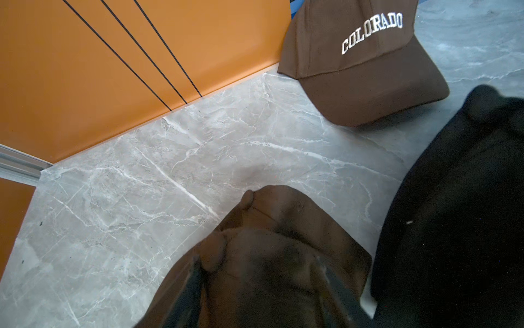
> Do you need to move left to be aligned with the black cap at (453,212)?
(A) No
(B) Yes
(A) No
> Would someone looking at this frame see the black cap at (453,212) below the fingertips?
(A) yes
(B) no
(B) no
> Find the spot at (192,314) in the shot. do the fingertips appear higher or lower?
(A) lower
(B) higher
(B) higher
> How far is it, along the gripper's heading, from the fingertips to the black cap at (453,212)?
0.8 inches
